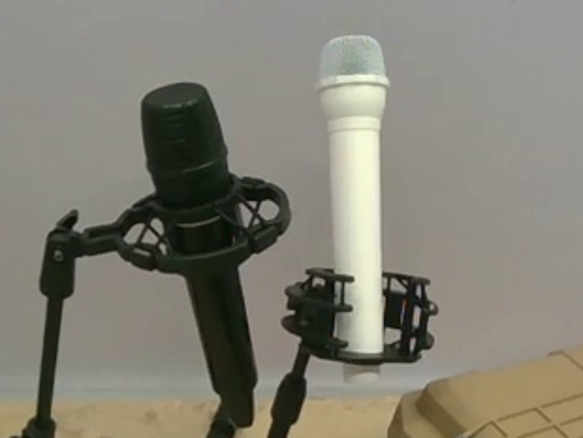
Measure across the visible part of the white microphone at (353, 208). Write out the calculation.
Physical span ≈ 20.9 cm
Edge pixels: (353, 36), (353, 352)
Span in the image = 352 − 36 = 316 px
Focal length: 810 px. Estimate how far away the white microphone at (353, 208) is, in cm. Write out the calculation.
Depth = focal length × physical span / span in the image = 810 × 20.9 / 316 = 53.6 cm
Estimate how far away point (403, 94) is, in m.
0.731
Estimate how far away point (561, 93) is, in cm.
77.6
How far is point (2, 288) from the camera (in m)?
0.748
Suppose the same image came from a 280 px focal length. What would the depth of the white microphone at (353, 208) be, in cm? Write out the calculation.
Depth = focal length × physical span / span in the image = 280 × 20.9 / 316 = 18.5 cm
